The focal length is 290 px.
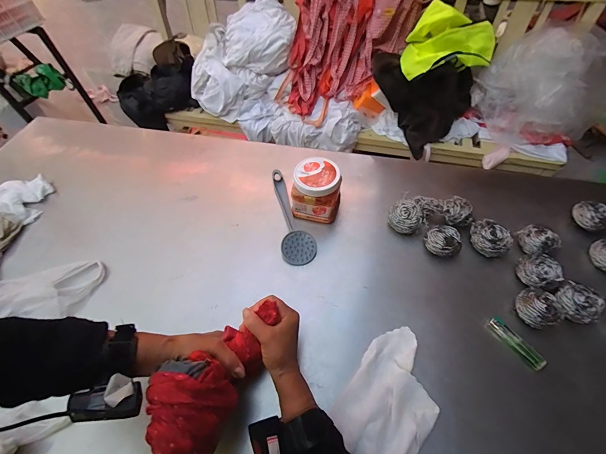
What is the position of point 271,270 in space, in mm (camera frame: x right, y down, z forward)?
(-60, 83, 560)

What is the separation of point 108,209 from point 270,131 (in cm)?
88.2

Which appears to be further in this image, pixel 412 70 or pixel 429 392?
pixel 412 70

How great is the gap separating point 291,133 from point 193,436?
1244 millimetres

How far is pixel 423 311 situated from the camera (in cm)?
50.2

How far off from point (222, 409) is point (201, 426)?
0.03 meters

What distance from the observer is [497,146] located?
49.45 inches

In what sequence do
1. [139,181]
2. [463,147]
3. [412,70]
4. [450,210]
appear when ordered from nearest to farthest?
[450,210] < [139,181] < [412,70] < [463,147]

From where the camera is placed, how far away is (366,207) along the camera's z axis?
0.63 m

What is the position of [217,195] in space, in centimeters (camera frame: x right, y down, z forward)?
(-19.7, -7.2, 67.8)

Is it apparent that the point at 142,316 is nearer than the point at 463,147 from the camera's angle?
Yes

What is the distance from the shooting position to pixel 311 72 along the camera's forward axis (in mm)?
1317

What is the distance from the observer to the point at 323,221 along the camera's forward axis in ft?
2.00

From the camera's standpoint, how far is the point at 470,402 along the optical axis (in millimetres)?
432

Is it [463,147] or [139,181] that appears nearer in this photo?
[139,181]

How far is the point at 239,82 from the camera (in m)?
1.36

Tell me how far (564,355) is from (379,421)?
1.007 feet

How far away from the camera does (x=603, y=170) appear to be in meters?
1.78

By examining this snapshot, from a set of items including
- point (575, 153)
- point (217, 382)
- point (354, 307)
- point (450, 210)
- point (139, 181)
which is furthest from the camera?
point (575, 153)

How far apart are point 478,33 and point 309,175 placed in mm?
1088

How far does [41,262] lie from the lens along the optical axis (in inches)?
23.65

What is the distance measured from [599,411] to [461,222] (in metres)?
0.33

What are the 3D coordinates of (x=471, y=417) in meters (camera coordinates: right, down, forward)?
(0.242, 0.275, 0.421)
